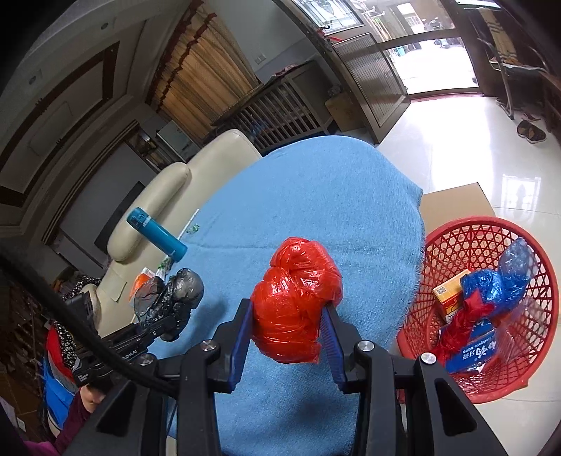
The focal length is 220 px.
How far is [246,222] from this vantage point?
1.619 feet

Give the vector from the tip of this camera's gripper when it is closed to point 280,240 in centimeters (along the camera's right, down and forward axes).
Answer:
(-0.7, -4.8, 23.8)

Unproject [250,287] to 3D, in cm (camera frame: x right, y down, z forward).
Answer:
(-5.4, 6.4, 33.9)

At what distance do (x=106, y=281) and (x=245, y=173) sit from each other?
769 mm

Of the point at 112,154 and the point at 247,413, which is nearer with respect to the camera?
the point at 247,413

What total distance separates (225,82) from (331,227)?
3329 mm

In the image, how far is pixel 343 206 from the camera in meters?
0.324

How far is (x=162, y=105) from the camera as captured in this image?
129.62 inches

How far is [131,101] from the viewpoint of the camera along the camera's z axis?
2.869m

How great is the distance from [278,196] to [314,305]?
404 millimetres

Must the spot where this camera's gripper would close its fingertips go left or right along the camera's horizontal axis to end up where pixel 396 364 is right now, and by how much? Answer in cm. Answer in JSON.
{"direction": "right", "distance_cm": 4.1}

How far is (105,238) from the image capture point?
3230mm

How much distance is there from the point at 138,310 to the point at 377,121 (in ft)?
6.125

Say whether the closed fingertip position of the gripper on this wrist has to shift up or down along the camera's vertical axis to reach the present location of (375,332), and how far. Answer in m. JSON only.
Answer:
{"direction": "down", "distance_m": 0.048}

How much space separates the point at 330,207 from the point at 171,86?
170.29 inches

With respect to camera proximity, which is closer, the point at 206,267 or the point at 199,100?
the point at 206,267

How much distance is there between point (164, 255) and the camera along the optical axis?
84.2 cm

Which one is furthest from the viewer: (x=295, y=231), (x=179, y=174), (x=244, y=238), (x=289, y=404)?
(x=179, y=174)

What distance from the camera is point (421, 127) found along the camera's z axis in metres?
1.279

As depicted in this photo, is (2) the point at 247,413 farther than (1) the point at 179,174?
No

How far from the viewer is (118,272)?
0.719 metres

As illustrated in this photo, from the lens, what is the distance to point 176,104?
317.2cm

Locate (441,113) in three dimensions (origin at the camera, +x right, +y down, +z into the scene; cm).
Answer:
(137.3, -116.7, 121.5)

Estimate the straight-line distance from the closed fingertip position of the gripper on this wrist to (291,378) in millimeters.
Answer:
123

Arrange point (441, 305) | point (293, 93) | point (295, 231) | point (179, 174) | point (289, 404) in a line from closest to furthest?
1. point (289, 404)
2. point (441, 305)
3. point (295, 231)
4. point (179, 174)
5. point (293, 93)

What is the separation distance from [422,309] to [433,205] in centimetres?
24.8

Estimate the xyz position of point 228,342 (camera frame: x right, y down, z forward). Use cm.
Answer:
(-2.2, 3.8, 7.8)
